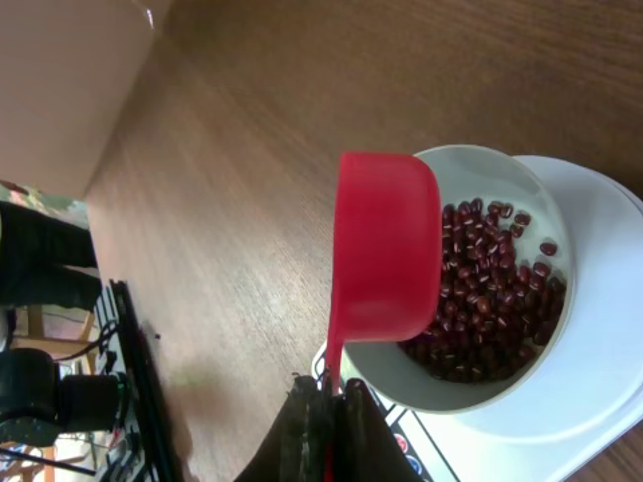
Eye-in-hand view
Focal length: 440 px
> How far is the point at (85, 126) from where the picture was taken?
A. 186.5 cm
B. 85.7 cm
B. 85.7 cm
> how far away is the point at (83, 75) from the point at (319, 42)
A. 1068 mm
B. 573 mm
B. 573 mm
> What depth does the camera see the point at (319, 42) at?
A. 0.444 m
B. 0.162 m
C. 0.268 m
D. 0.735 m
A. 0.444 m
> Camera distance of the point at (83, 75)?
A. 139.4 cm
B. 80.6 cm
B. 80.6 cm
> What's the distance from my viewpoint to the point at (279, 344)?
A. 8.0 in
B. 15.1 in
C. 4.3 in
B. 15.1 in
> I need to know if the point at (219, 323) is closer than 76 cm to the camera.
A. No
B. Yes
B. Yes
